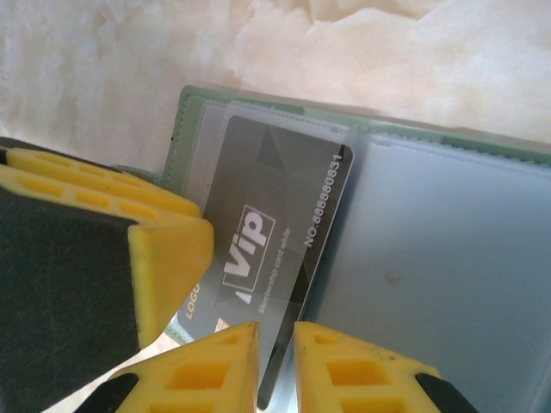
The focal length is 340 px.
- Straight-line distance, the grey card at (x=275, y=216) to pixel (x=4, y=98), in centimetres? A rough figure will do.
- 26cm.
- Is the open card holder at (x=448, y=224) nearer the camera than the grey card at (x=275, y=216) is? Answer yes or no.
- Yes.
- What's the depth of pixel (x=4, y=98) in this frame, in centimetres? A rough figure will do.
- 25cm.
